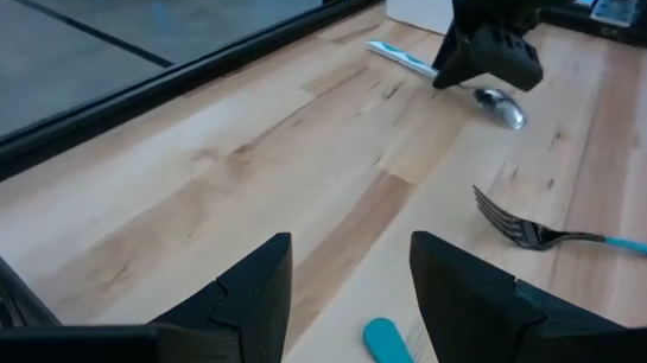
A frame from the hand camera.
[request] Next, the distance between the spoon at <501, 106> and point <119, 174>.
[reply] Looks like 33.8 cm.
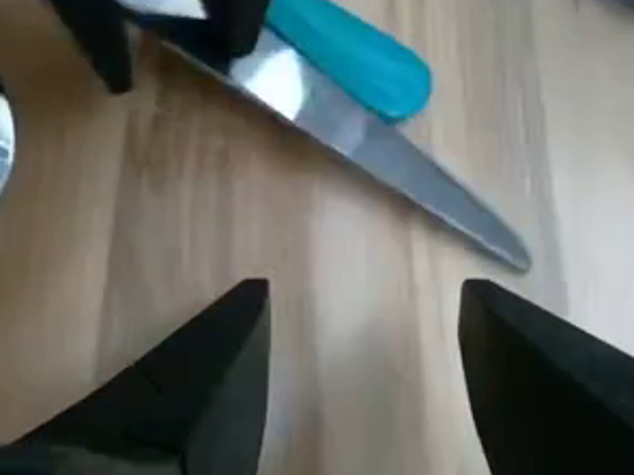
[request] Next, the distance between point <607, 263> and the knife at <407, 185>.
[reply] Looks like 4.9 cm.
